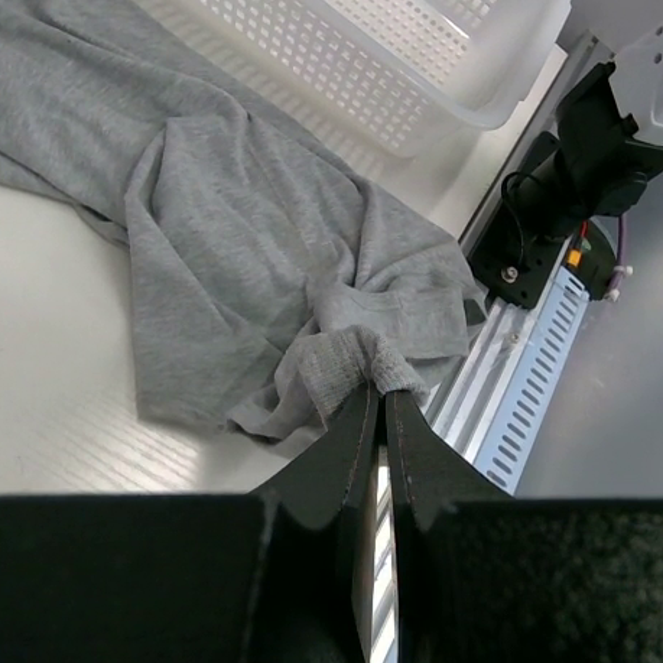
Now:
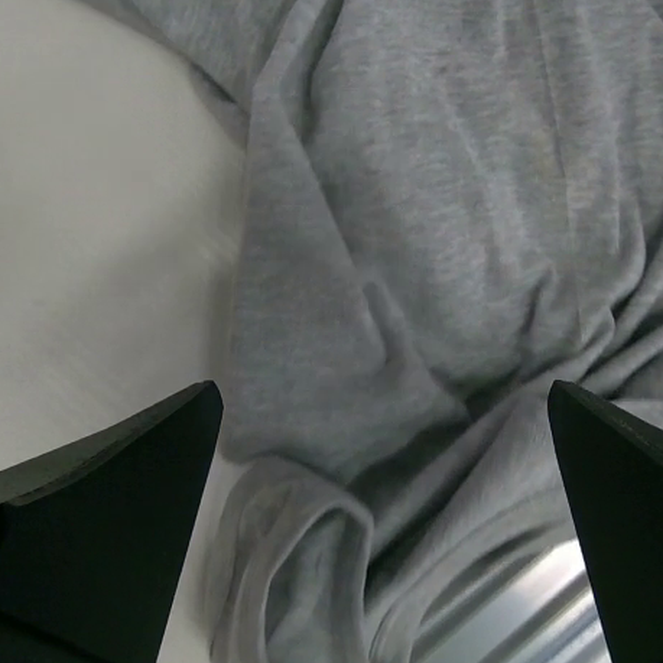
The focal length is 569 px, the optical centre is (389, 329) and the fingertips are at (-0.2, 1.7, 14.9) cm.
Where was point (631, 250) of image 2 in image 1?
[344, 254]
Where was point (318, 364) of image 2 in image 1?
[191, 342]
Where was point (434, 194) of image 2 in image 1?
[231, 241]
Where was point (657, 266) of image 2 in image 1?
[362, 258]
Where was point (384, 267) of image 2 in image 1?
[214, 285]
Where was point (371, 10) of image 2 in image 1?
[176, 164]
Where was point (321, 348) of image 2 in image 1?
[191, 332]
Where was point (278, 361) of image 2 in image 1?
[167, 346]
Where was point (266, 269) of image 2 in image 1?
[150, 291]
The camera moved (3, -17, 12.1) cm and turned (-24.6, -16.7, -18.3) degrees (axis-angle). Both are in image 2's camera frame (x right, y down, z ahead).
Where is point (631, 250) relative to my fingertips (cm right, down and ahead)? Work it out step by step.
Same point in image 1: (344, 254)
Lens distortion: small
With the camera's turn undone = (344, 254) rotated by (24.6, 16.7, 18.3) degrees = (595, -15)
Shift in y = -15 − 250 = -265 px
Pixels from centre = -15 − 329 = -344 px
Depth = (focal length × move down − pixels from centre × move ahead) ÷ shift = (569 × (-17) − (-344) × 12.1) ÷ (-265) = (-9673 − (-4162.4)) ÷ (-265) = -5510.6 ÷ (-265) = 20.8 cm
Right of the camera = (x − centre x) × depth ÷ focal length = (631 − 389) × 20.8 ÷ 569 = 8.8 cm
Down from the camera = (y − centre y) × depth ÷ focal length = (250 − 329) × 20.8 ÷ 569 = -2.9 cm
From the fingertips = (right, down, depth) − fingertips = (8.8, -2.9, 20.8) − (-0.2, 1.7, 14.9) = (9.0, -4.6, 5.9) cm
Is that point where the fingertips would close? no
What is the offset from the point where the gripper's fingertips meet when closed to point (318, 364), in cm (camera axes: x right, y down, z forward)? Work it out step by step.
Same point in image 1: (191, 342)
Lens distortion: small
With the camera's turn undone = (191, 342) rotated by (24.6, 16.7, 18.3) degrees = (400, 52)
Shift in y = 52 − 364 = -312 px
Pixels from centre = 52 − 329 = -277 px
Depth = (focal length × move down − pixels from centre × move ahead) ÷ shift = (569 × (-17) − (-277) × 12.1) ÷ (-312) = (-9673 − (-3351.7)) ÷ (-312) = -6321.3 ÷ (-312) = 20.3 cm
Right of the camera = (x − centre x) × depth ÷ focal length = (318 − 389) × 20.3 ÷ 569 = -2.5 cm
Down from the camera = (y − centre y) × depth ÷ focal length = (364 − 329) × 20.3 ÷ 569 = 1.2 cm
From the fingertips = (right, down, depth) − fingertips = (-2.5, 1.2, 20.3) − (-0.2, 1.7, 14.9) = (-2.3, -0.5, 5.4) cm
Is that point where the fingertips would close? no
